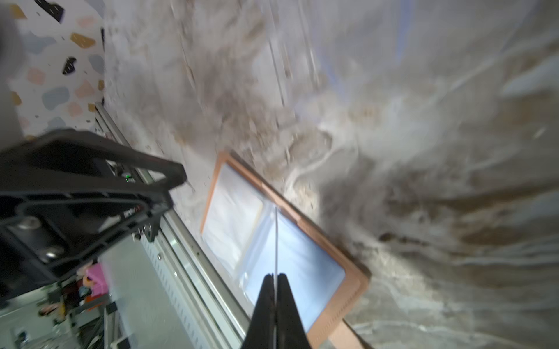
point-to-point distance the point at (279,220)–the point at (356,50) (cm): 12
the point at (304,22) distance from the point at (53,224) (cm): 19
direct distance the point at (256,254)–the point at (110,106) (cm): 48
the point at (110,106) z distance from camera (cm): 44
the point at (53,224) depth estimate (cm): 11
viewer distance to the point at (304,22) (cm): 13
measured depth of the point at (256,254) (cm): 18
